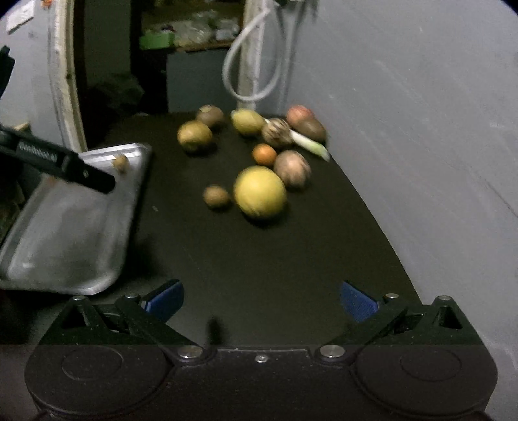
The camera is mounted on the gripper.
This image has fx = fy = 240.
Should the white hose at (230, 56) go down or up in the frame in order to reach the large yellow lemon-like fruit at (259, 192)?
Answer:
Down
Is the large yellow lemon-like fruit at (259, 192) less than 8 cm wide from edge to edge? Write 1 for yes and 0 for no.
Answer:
1
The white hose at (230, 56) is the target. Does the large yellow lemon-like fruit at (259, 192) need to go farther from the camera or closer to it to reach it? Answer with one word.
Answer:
Farther
